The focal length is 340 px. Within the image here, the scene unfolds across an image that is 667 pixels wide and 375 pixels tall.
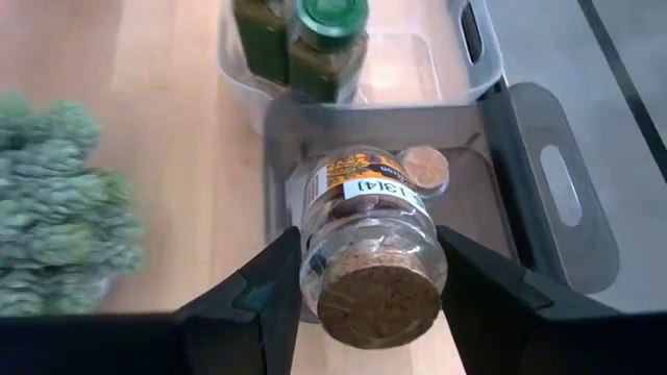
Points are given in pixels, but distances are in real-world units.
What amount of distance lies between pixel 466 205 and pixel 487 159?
0.047 metres

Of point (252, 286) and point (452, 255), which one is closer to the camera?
point (252, 286)

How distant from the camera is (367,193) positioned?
0.095 metres

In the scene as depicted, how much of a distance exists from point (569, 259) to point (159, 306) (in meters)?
0.277

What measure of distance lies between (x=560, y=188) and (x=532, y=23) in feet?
5.657

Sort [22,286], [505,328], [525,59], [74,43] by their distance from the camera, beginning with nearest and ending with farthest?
[505,328] → [22,286] → [74,43] → [525,59]

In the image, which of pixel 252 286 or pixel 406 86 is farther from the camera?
pixel 406 86

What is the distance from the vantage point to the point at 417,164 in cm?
22.5

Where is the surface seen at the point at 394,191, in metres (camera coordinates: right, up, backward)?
(0.017, 0.000, -0.097)

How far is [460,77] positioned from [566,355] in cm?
32.4

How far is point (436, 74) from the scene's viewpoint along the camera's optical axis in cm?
33.3

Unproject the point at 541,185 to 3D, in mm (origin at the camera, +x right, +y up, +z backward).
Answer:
(146, 3, -237)

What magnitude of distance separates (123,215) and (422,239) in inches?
6.78

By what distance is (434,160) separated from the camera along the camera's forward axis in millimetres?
226

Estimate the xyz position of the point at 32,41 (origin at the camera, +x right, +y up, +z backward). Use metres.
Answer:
(-0.289, 0.143, -0.322)

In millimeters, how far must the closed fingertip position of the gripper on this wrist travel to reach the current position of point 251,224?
176

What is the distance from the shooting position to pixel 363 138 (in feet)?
0.860

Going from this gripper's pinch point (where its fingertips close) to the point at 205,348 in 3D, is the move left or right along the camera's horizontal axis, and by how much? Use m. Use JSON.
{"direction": "left", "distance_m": 0.026}

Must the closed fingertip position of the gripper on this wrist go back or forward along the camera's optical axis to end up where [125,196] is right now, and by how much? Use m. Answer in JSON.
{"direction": "forward", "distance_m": 0.079}

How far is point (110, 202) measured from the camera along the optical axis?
18.1cm

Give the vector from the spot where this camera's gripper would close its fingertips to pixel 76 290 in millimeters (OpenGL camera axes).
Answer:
(-135, -30, -53)

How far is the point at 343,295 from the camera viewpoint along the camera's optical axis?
80 millimetres

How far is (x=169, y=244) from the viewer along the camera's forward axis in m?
0.258

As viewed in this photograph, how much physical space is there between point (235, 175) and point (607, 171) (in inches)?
59.24

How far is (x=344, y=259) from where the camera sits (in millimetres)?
80

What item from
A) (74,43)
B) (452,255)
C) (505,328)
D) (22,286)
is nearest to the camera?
(505,328)

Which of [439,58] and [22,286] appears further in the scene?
[439,58]
